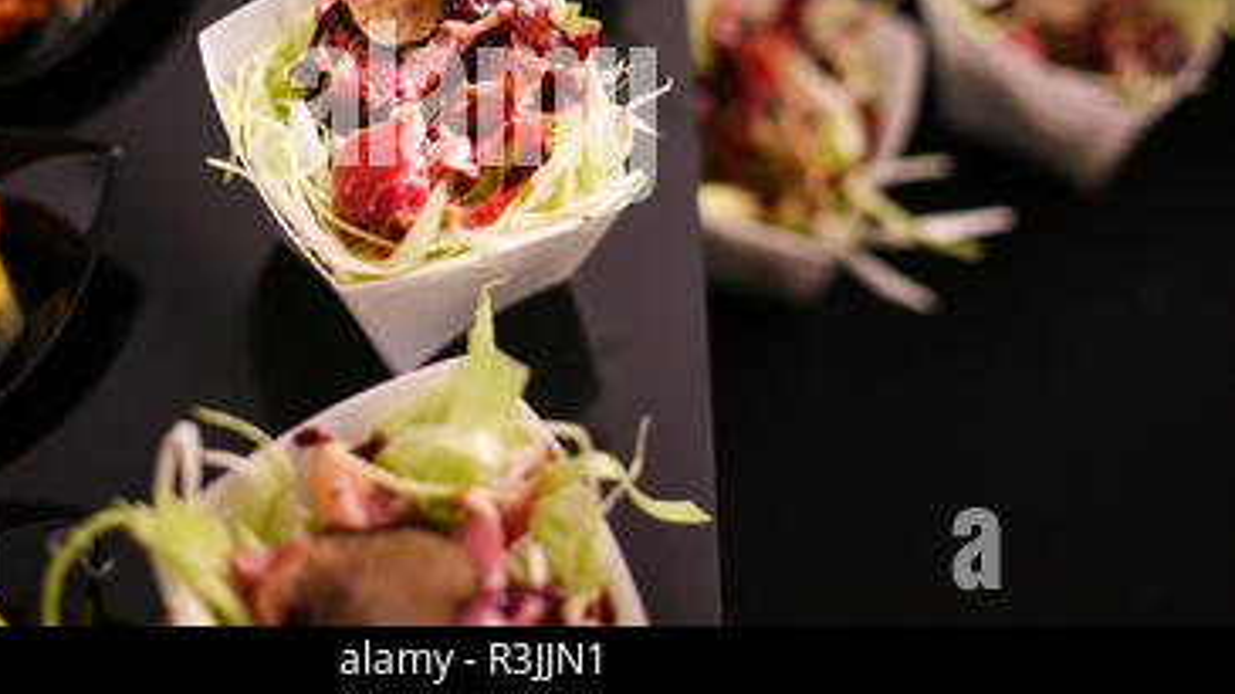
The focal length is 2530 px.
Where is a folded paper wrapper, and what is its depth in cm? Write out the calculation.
Position in the image: (360, 431)
Endpoints: (221, 485), (610, 529)
Apparent size = sqrt((610 - 221)^2 + (529 - 485)^2) = 391 px
True size ≈ 5.8 cm
Distance = focal length * true size / apparent size = 2530 * 5.8 / 391 = 37.5 cm
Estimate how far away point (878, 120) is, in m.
0.58
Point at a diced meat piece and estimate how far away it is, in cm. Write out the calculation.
Position in the image: (370, 580)
Endpoints: (258, 590), (475, 573)
Apparent size = sqrt((475 - 258)^2 + (590 - 573)^2) = 218 px
True size ≈ 3.1 cm
Distance = focal length * true size / apparent size = 2530 * 3.1 / 218 = 36.0 cm
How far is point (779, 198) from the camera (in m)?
0.56
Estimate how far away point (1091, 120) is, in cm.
57.1
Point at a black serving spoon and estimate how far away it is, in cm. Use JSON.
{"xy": [38, 49], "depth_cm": 44.4}
